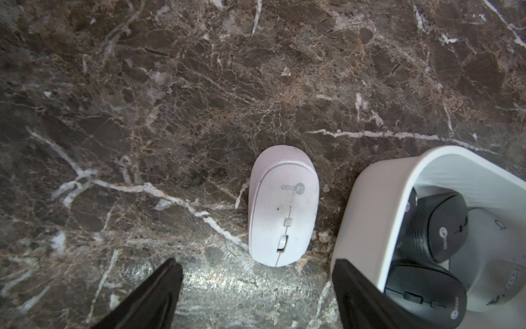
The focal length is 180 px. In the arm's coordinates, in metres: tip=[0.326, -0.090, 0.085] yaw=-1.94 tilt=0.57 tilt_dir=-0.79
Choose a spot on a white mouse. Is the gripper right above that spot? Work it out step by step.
White mouse: pixel (283, 190)
Going straight down, the gripper lands at: (236, 228)
Offset right in the image ≈ 0.032 m
Offset up in the image ≈ 0.033 m
Image right, in the arm's axes = (cos(yaw), sin(yaw)) = (cos(-1.94), sin(-1.94)) = (-0.361, -0.933)
Image up, in the arm's axes = (-sin(yaw), cos(yaw)) = (0.933, -0.361)
Move = offset right × image right + offset up × image up = 0.032 × (-0.361, -0.933) + 0.033 × (0.933, -0.361) = (0.019, -0.042) m
Goal = tip + move = (0.326, -0.090) + (0.019, -0.042) = (0.345, -0.132) m
Length of the move = √(0.019² + (-0.042)²) = 0.046 m
Lined up (within 0.02 m)? 0.046 ≥ 0.02, so no
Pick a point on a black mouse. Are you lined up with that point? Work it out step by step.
Black mouse: pixel (435, 235)
Going straight down, the gripper lands at: (236, 228)
Offset right in the image ≈ 0.184 m
Offset up in the image ≈ -0.011 m
Image right, in the arm's axes = (cos(yaw), sin(yaw)) = (cos(-1.94), sin(-1.94)) = (-0.361, -0.933)
Image up, in the arm's axes = (-sin(yaw), cos(yaw)) = (0.933, -0.361)
Move = offset right × image right + offset up × image up = 0.184 × (-0.361, -0.933) + (-0.011) × (0.933, -0.361) = (-0.077, -0.168) m
Goal = tip + move = (0.326, -0.090) + (-0.077, -0.168) = (0.249, -0.258) m
Length of the move = √((-0.077)² + (-0.168)²) = 0.185 m
Lined up (within 0.02 m)? 0.185 ≥ 0.02, so no
